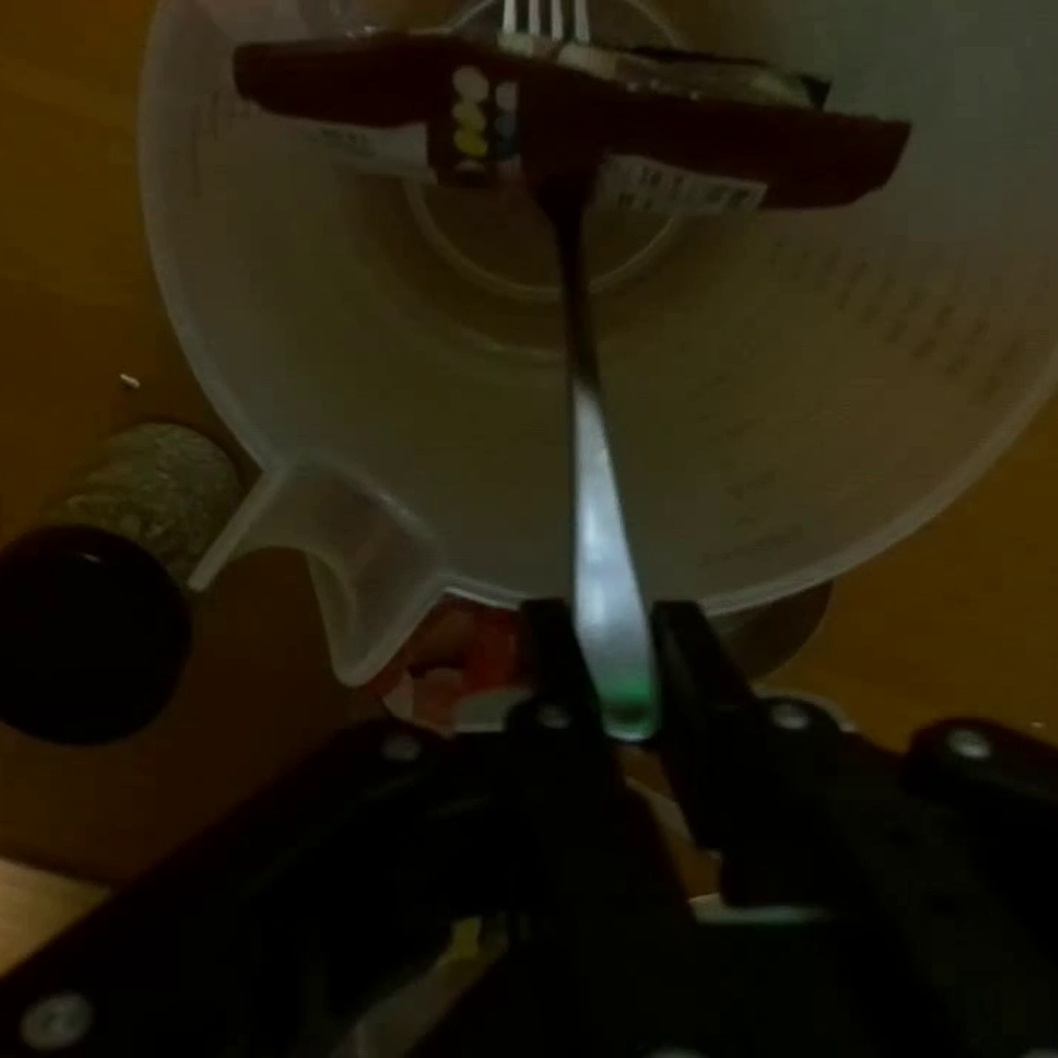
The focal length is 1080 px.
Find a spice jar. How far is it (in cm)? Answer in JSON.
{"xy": [71, 634], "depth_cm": 21.6}
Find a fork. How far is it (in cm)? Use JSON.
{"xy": [607, 597], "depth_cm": 16.6}
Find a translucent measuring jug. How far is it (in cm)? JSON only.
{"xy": [842, 343], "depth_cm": 20.4}
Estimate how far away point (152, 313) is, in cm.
27.9
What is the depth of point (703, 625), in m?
0.157
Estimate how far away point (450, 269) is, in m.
0.269
